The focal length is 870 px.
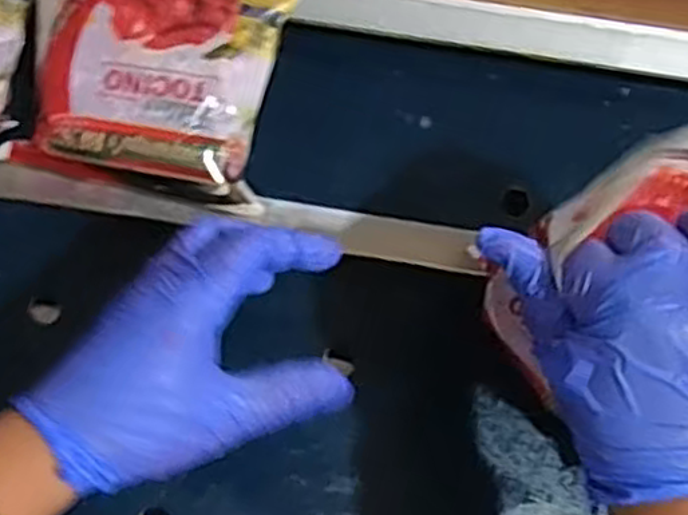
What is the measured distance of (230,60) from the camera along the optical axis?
1.537 feet

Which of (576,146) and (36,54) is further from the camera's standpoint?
(576,146)

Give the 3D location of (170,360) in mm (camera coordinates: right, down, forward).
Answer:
(-69, 41, 335)

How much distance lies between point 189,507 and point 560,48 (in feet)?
1.06

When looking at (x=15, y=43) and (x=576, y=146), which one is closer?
(x=15, y=43)

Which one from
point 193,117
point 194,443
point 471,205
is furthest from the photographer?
point 471,205

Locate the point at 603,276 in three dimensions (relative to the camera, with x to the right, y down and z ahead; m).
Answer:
(0.091, 0.008, 0.342)

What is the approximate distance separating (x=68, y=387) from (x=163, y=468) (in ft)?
0.16

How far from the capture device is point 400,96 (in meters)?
0.52

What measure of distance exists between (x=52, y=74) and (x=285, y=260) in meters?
0.19

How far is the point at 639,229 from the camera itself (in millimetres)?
349

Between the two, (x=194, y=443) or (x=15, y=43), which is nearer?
(x=194, y=443)

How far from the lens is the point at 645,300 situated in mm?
331

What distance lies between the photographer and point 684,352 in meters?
0.33

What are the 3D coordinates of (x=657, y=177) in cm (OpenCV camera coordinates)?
(13.4, -3.4, 42.3)

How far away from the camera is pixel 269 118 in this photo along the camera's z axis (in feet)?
1.64

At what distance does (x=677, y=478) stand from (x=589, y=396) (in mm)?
40

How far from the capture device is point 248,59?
0.47 meters

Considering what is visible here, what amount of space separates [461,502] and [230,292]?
0.689 feet

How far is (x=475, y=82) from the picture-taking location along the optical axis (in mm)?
528

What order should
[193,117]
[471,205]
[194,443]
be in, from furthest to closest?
[471,205] → [193,117] → [194,443]

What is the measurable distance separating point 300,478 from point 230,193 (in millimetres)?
158

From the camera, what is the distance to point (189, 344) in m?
0.34
